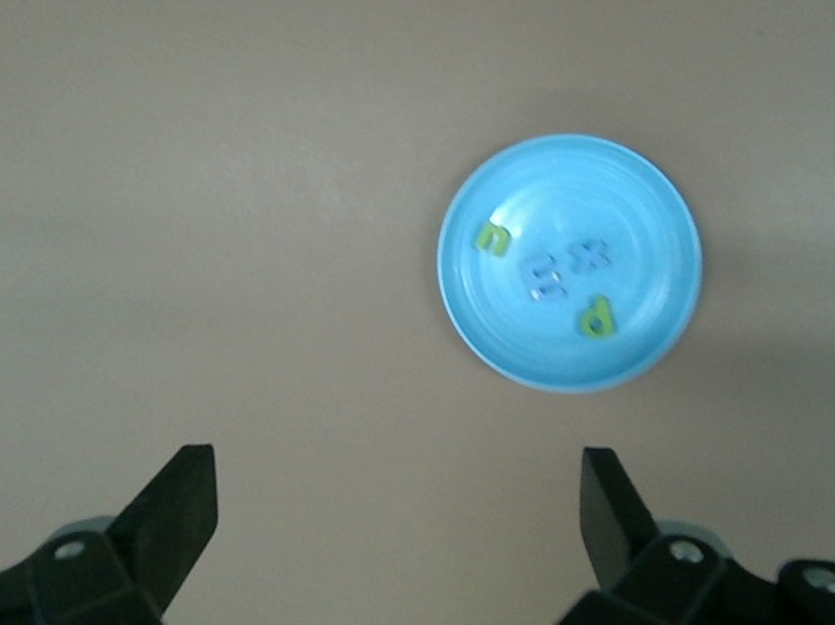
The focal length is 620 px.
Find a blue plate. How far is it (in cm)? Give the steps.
Position in the image: (571, 250)
Endpoints: (439, 263), (701, 263)
Span in pixels = 701 - 439 = 262 px
Actual span ≈ 20.0 cm
Depth = focal length × actual span / span in pixels = 620 × 20.0 / 262 = 47.3 cm
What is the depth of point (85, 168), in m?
0.568
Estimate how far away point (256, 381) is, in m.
0.553
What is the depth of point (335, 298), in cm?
53.7
